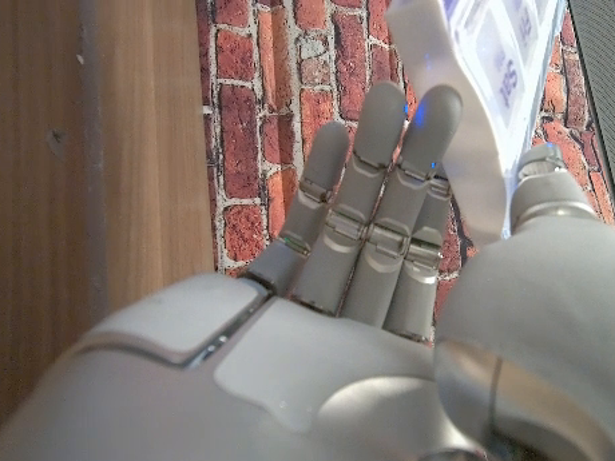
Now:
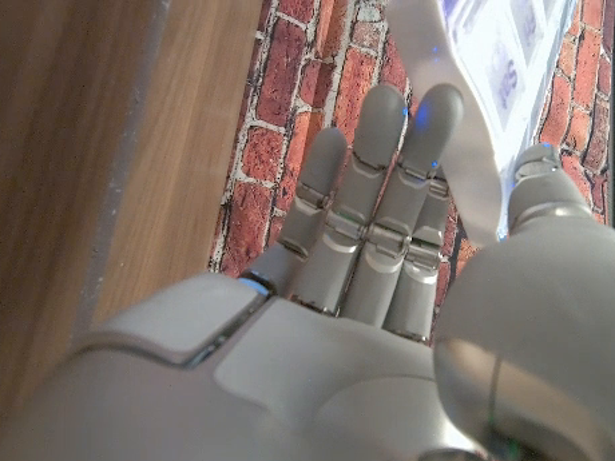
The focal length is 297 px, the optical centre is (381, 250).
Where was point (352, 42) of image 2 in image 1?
[303, 83]
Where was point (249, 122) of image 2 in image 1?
[221, 204]
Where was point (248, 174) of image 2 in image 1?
[235, 259]
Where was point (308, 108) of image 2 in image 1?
[277, 168]
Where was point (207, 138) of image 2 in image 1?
[184, 252]
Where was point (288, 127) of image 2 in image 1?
[262, 196]
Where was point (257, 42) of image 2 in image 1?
[206, 118]
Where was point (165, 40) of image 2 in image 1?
[109, 201]
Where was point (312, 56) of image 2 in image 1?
[266, 112]
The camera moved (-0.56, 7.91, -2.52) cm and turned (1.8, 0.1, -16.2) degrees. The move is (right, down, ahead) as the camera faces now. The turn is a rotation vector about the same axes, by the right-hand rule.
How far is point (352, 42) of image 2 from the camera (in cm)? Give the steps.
In image 1: (303, 83)
Lens distortion: small, but non-square pixels can throw off triangulation
Depth ≈ 56.4 cm
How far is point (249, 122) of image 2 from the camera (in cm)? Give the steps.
In image 1: (221, 204)
Lens distortion: small, but non-square pixels can throw off triangulation
Depth ≈ 50.2 cm
